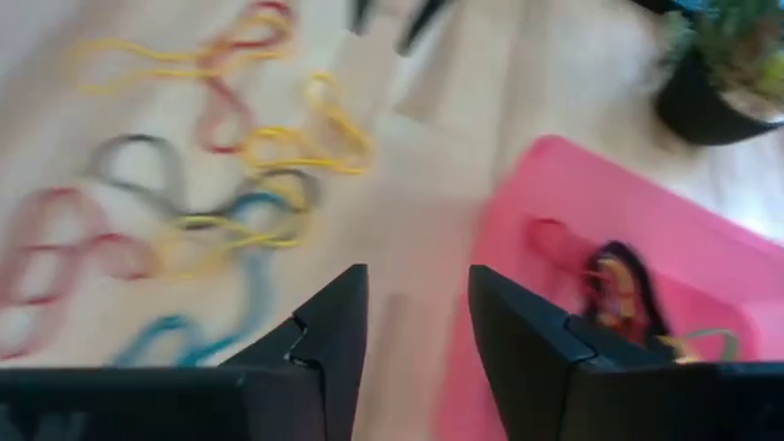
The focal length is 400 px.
I need to line up with the bin at (613, 270). How far sideways? (in mm) A rough figure will do. Leave out the unit. Use signs: + is right. 146
How deep is the bin at (613, 270) relative to the fingertips, in the gripper's pointing direction? (in mm) A rough figure will do. Leave out the unit. 154
